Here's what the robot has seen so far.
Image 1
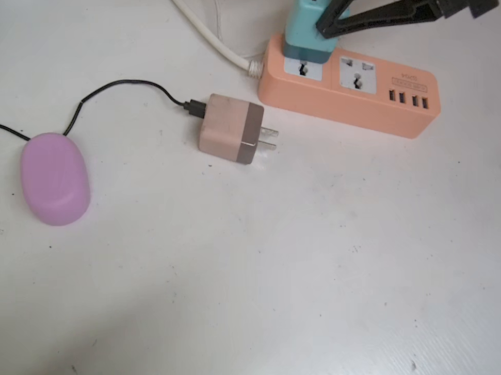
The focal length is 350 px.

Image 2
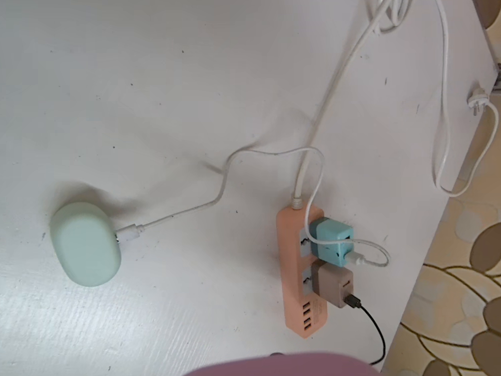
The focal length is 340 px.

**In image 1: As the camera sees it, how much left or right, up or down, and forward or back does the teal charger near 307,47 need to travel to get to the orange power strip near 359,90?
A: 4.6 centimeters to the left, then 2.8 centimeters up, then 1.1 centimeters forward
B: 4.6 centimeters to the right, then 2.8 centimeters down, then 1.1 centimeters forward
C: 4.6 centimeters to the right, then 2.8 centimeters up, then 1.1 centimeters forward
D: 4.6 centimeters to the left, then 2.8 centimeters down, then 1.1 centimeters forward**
B

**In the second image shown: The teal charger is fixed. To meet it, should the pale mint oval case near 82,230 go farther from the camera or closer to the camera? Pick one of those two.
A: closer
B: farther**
B

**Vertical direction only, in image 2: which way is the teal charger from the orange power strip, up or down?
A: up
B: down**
A

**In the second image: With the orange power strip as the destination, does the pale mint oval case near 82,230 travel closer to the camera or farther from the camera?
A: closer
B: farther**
B

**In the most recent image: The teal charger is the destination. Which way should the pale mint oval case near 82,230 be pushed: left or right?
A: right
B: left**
A

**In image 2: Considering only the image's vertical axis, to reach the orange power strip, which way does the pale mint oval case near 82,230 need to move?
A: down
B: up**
A

